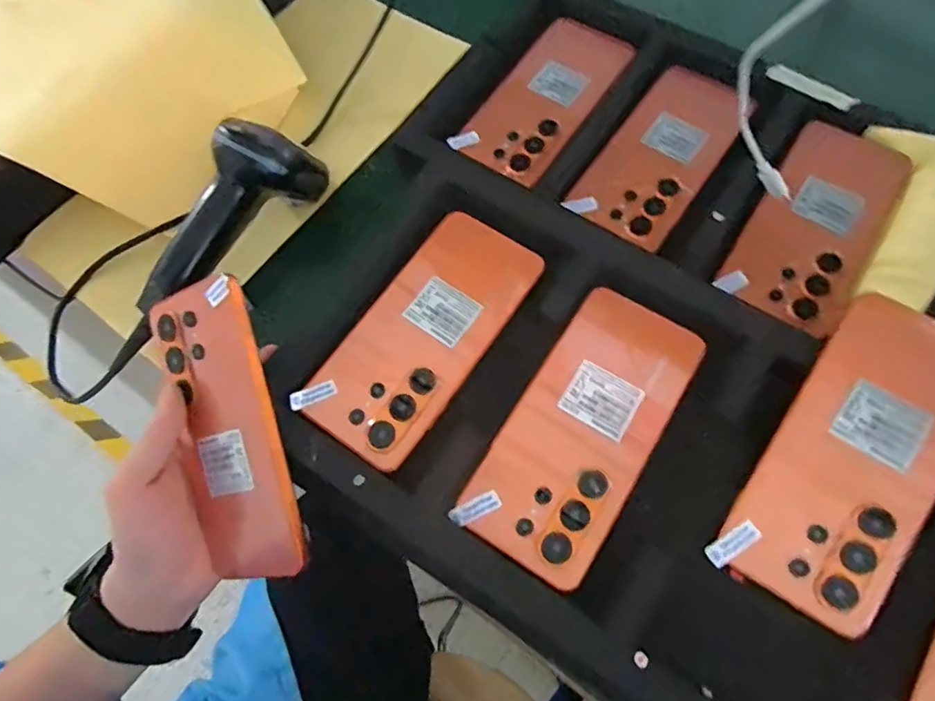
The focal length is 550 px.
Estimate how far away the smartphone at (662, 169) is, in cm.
42.0
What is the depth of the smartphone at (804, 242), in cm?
38.8
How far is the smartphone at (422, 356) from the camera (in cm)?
34.1
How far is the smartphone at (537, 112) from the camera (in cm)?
44.8
